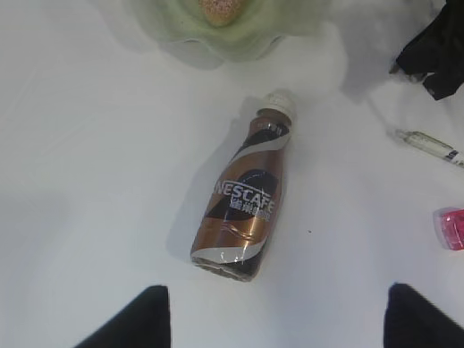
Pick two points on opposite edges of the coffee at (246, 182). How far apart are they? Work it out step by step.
Actual size ≈ 5.4 cm
Opposite edges: (222, 173), (282, 196)
Apparent size = √((282 − 222)² + (196 − 173)²) = 64 px
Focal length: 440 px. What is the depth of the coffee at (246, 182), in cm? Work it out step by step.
Depth = focal length × actual size / apparent size = 440 × 5.4 / 64 = 37.1 cm
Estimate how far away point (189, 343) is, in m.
0.378
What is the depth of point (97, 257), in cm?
38.2
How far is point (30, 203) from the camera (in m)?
0.383
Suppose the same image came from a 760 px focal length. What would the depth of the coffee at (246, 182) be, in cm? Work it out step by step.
Depth = focal length × actual size / apparent size = 760 × 5.4 / 64 = 64.1 cm
